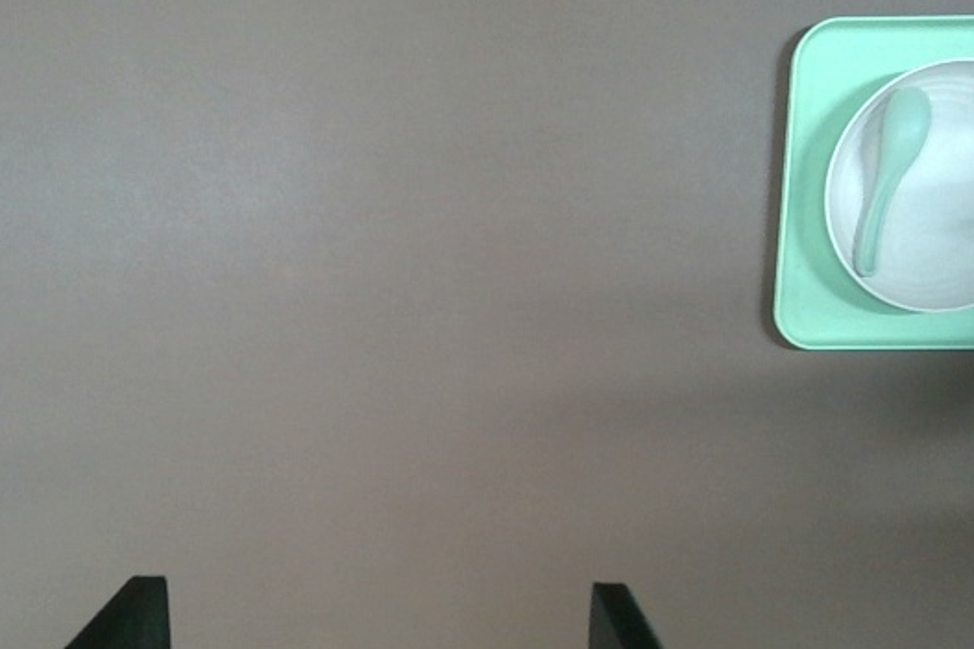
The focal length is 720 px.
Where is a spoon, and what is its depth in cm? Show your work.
Location: (906, 121)
Endpoints: (872, 275), (913, 87)
Span in pixels = √((913 − 872)² + (275 − 87)²) = 192 px
Real span ≈ 14.9 cm
Distance = focal length × real span ÷ span in pixels = 720 × 14.9 ÷ 192 = 55.9 cm
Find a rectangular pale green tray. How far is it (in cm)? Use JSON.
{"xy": [849, 56], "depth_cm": 57.2}
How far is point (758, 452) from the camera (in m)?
0.63
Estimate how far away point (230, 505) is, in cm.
64.4
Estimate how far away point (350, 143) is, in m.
0.59
